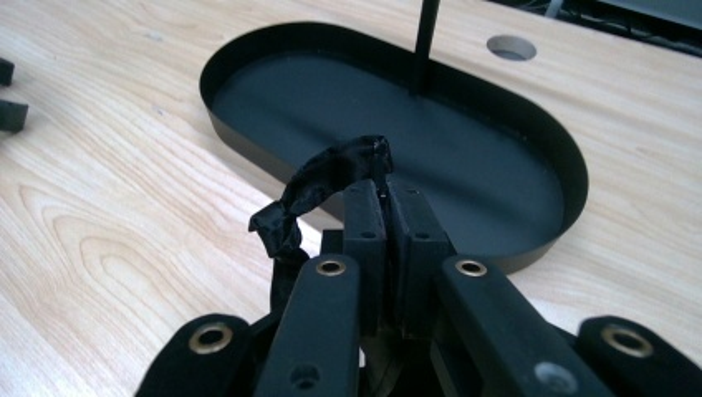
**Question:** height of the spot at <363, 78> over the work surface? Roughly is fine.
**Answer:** 0 centimeters

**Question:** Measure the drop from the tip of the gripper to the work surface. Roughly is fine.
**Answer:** 10 centimeters

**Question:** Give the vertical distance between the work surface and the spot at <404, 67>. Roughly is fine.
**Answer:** 2 centimeters

